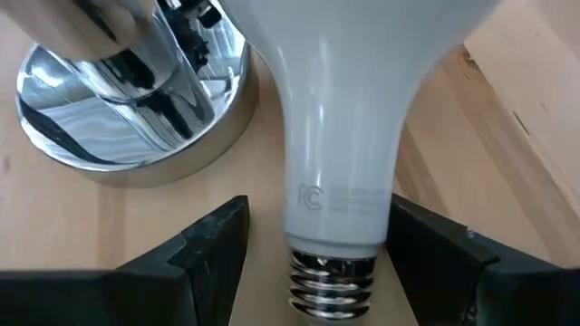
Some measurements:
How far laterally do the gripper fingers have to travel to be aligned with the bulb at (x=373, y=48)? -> 0.4 inches right.
